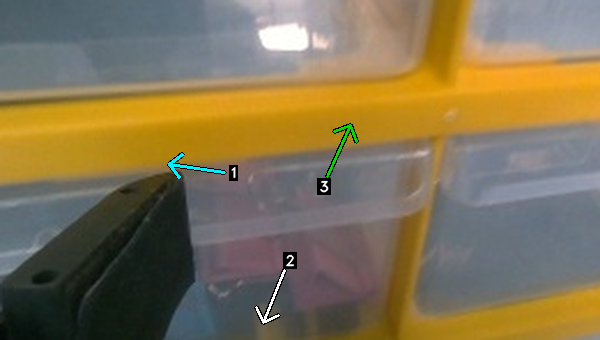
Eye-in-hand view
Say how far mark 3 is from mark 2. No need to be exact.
0.08 m
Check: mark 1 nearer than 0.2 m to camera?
Yep
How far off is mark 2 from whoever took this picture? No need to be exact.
0.15 m
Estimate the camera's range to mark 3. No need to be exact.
0.10 m
